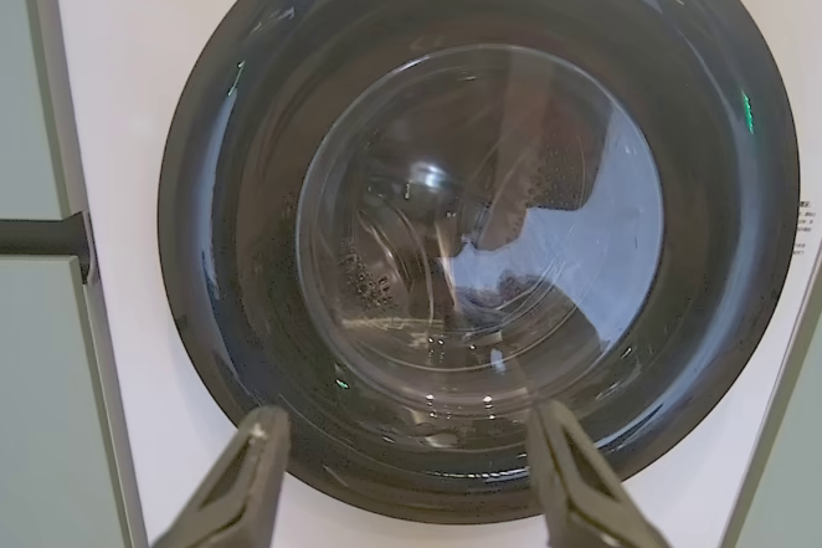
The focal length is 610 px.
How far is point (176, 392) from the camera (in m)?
0.51
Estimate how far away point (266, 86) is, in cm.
40.6
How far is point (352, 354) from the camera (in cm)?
52.8
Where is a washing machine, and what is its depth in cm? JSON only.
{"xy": [467, 134], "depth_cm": 47.1}
